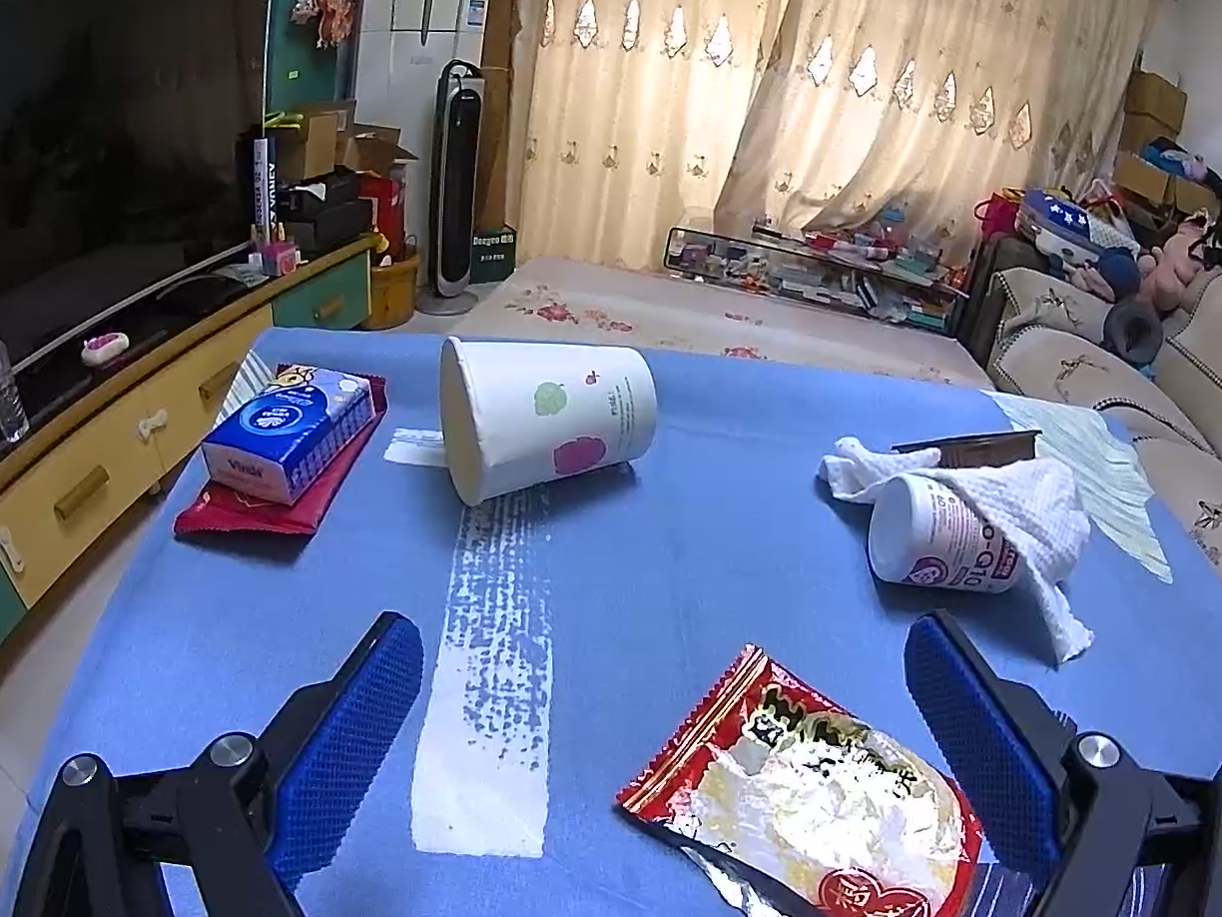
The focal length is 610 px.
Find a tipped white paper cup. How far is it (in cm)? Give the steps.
Location: (548, 418)
Opposite edges: (548, 344), (548, 482)
Span in pixels = 482 - 344 = 138 px
True span ≈ 5.8 cm
Depth = focal length · true span / span in pixels = 610 · 5.8 / 138 = 25.6 cm
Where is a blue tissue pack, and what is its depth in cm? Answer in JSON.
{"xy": [289, 432], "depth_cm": 22.5}
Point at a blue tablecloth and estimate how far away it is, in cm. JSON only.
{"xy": [621, 577], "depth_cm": 23.1}
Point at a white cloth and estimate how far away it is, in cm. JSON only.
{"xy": [1021, 517], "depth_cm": 22.0}
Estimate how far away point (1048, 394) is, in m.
1.518
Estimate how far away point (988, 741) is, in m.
0.075
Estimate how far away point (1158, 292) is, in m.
1.640
